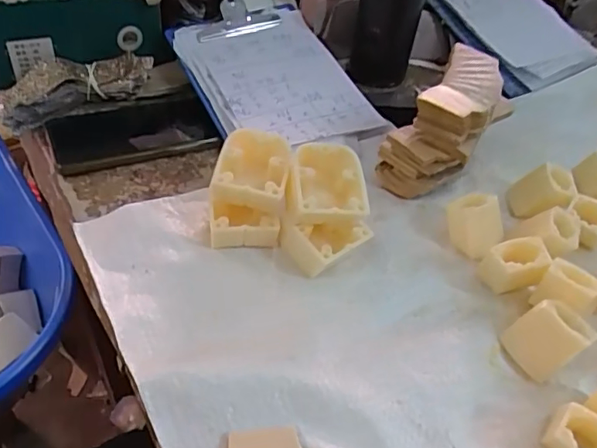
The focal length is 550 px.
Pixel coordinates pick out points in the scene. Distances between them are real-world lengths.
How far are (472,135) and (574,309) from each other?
163mm

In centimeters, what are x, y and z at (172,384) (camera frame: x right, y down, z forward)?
(-7.2, 9.2, 30.5)

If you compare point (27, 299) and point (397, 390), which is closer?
point (397, 390)

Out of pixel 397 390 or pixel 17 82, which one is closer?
pixel 397 390

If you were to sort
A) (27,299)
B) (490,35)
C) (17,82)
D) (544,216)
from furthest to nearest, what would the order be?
(490,35) → (27,299) → (17,82) → (544,216)

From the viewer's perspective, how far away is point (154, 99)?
21.51 inches

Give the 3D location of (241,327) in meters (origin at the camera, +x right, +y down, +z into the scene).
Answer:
(-0.037, 0.067, 0.348)

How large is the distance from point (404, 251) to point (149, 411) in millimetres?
224

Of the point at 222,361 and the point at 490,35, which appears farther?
the point at 490,35

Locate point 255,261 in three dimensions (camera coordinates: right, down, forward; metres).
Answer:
(-0.032, 0.028, 0.404)

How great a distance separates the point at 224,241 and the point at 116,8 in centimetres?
28.0

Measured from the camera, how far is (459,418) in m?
0.324

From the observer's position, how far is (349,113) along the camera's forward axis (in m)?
0.525

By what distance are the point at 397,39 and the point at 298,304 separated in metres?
0.352

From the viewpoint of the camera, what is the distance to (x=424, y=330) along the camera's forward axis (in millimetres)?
371

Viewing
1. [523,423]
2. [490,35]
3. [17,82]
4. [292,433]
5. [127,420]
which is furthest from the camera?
[490,35]

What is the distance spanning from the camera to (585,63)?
2.137ft

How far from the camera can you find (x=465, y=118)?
436 millimetres

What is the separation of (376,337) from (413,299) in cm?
4.6

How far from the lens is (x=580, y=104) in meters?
0.603

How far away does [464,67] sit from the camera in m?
0.482

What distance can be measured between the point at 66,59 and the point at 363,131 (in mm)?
291

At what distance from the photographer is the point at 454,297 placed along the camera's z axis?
398mm
